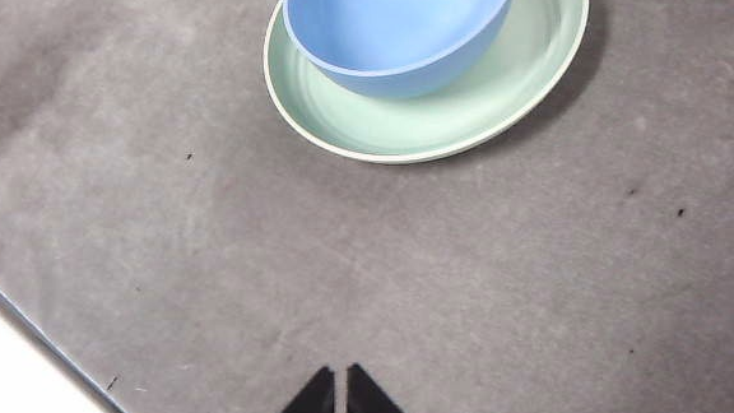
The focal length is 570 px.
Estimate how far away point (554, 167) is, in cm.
31.8
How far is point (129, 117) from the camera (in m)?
0.432
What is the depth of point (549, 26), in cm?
34.3
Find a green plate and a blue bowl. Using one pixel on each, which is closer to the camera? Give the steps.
Green plate: at (442, 124), depth ≈ 34.4 cm
Blue bowl: at (391, 18), depth ≈ 37.9 cm
Depths: 34.4 < 37.9
Closer to the camera: green plate
